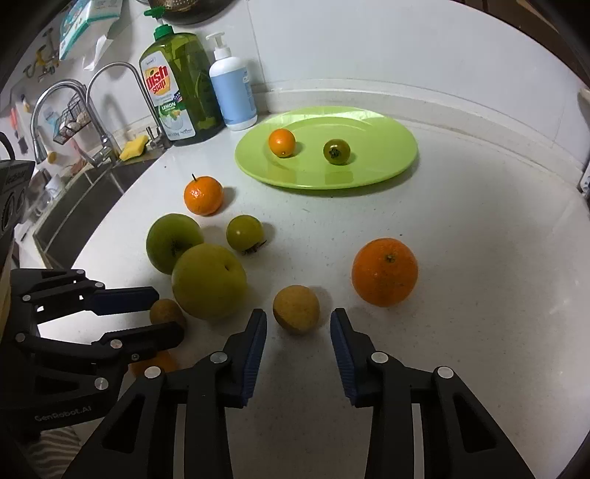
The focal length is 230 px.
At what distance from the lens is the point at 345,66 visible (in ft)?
0.909

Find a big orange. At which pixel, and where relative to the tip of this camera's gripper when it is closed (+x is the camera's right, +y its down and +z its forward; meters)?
(384, 272), offset (0.047, -0.026, -0.009)

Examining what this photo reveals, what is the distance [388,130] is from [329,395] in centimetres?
30.2

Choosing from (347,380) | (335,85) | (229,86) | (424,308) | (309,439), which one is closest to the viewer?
(347,380)

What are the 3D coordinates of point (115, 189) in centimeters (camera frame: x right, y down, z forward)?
(-57.3, -19.9, 52.0)

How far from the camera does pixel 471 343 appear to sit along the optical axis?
11.3 centimetres

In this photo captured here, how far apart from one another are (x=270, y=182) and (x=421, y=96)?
30.4 cm

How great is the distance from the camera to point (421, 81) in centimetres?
25.0

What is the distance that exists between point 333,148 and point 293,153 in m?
0.064

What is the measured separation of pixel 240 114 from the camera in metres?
0.318

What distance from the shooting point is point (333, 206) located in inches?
7.87

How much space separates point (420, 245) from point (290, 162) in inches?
6.52

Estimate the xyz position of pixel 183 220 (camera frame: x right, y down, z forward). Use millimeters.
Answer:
(-88, -25, 157)

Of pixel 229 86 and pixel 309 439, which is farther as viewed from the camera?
pixel 229 86

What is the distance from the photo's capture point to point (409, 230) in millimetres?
174

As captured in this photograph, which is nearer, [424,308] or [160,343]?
[160,343]

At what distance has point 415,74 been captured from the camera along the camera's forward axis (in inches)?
9.61

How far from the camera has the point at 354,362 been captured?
7.4 centimetres

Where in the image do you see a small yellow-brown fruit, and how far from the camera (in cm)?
[296, 308], 12.6 cm
